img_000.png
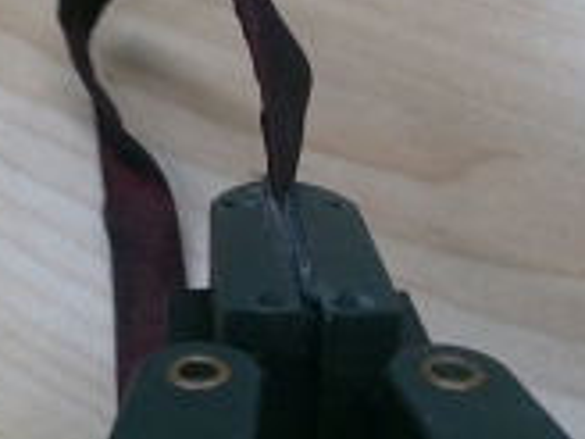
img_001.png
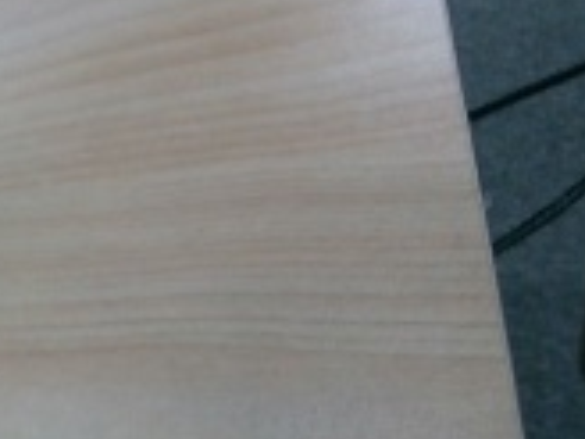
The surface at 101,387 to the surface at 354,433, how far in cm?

about 4.5 cm

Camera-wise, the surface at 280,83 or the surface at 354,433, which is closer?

the surface at 354,433

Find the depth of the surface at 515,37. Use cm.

about 115.3 cm

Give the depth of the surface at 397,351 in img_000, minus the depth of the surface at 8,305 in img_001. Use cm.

-6.7 cm

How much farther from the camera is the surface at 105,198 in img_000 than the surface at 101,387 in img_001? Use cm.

2.2 cm

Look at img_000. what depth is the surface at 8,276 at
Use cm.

about 14.9 cm

